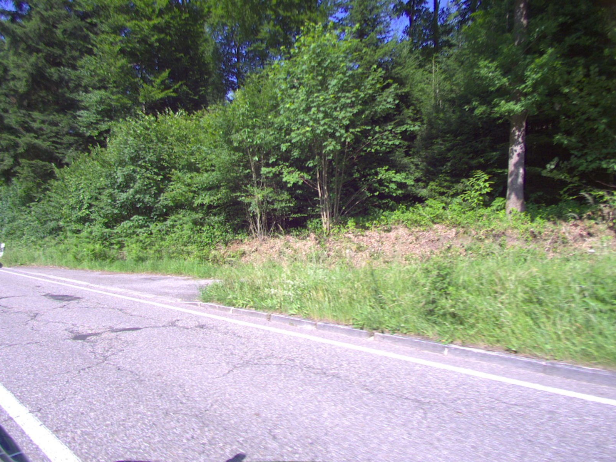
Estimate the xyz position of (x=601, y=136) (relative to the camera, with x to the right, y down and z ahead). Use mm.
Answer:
(8710, -2727, 11892)

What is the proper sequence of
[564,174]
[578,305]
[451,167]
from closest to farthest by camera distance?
[578,305] < [564,174] < [451,167]

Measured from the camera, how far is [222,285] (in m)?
10.8

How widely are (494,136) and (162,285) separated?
12903mm

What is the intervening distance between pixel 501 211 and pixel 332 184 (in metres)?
6.31

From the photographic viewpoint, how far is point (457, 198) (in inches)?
606

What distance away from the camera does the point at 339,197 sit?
14.9 metres

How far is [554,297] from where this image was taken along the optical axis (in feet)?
15.3

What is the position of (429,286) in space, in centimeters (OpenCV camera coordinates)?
(174, 78, 566)

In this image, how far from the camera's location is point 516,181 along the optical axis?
12.6 meters

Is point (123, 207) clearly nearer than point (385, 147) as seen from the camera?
No

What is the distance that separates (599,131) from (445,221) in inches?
203

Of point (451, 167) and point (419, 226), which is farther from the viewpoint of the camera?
point (451, 167)

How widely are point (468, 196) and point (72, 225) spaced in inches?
784

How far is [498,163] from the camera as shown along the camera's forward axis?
1484cm

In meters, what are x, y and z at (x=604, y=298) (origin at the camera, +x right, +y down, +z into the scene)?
(3.24, 0.72, 4.39)

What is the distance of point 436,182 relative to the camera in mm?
15957

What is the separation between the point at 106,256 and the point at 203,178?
6033mm

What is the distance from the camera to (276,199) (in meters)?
16.1

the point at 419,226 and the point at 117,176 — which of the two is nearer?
the point at 419,226

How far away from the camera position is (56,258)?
1786cm

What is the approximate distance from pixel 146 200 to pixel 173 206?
4.26 feet

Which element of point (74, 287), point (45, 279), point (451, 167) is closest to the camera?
point (74, 287)
